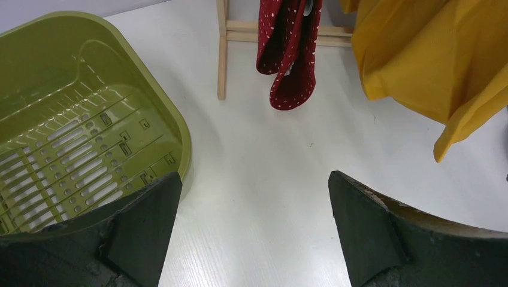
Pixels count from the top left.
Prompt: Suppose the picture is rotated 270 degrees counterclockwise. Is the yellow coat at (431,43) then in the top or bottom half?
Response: bottom

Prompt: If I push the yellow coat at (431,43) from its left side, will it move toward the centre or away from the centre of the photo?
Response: away from the centre

